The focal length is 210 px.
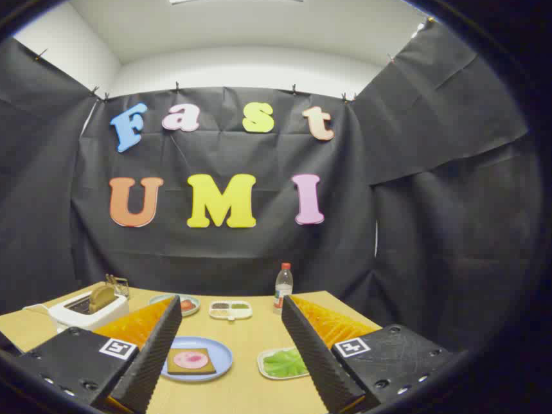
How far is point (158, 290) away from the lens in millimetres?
863

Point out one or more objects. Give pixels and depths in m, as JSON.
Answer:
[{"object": "blue plate", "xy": [220, 357], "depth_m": 0.348}]

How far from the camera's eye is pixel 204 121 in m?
1.070

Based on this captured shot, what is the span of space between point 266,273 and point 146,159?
3.198 ft

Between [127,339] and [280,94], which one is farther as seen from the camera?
[280,94]

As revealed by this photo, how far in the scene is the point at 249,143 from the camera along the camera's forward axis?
3.656 feet

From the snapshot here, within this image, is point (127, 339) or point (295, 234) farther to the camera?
point (295, 234)

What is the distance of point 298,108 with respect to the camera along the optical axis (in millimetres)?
1215

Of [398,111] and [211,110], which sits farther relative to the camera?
[211,110]

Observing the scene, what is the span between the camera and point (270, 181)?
111.2 centimetres

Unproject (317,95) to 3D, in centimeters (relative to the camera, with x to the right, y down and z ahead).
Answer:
(33.8, -89.6, 125.1)

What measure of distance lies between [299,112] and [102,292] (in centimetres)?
140.4

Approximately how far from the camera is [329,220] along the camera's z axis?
1125 mm

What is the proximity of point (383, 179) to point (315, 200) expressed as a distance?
418 millimetres

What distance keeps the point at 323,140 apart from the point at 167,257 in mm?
1168

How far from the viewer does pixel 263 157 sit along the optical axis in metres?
1.125

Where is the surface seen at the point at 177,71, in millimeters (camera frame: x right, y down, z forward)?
(-747, -1319, 1206)

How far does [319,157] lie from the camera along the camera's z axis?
3.825ft
